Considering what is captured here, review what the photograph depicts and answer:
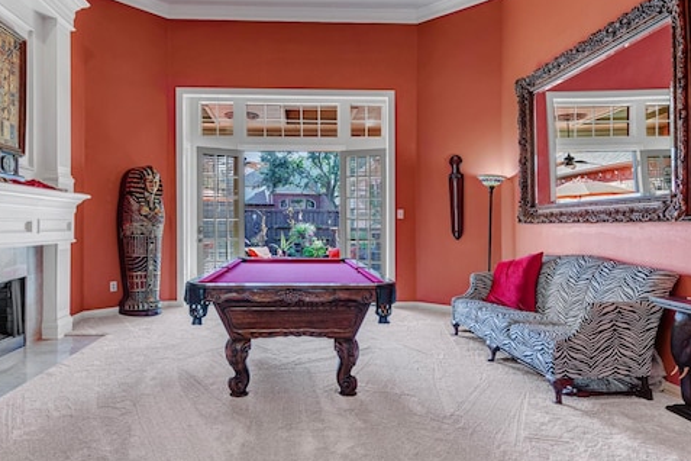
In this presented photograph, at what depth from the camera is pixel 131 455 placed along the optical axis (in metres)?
2.18

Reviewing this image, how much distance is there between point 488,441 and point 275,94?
196 inches

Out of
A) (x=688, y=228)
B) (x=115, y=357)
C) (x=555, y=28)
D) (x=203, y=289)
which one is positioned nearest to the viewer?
(x=203, y=289)

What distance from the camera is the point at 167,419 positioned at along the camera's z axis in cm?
261

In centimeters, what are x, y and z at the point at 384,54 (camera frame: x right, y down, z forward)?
(48, -226, 639)

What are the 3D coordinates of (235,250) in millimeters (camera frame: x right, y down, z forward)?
(-1491, 263, 6497)

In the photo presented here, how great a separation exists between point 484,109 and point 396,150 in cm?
115

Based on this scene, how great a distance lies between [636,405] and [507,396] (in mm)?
732

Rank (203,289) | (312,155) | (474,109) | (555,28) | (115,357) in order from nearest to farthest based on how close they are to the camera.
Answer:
(203,289) → (115,357) → (555,28) → (474,109) → (312,155)

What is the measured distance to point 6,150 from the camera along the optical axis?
3.86m

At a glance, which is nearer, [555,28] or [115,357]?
[115,357]

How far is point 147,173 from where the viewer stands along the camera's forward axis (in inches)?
215

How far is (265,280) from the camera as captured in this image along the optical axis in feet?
10.2

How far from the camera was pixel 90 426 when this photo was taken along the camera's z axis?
2.48 meters

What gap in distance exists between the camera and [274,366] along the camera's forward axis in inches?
144

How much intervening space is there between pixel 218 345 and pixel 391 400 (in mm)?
1807

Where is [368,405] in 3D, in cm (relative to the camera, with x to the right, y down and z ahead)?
(13, 103, 293)

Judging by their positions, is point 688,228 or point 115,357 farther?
point 115,357

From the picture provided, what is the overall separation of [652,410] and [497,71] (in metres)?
4.10

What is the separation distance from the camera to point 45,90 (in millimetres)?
4482

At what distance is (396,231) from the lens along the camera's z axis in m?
6.41

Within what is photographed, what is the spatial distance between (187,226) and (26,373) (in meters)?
3.06

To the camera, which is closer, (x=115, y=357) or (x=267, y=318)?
(x=267, y=318)
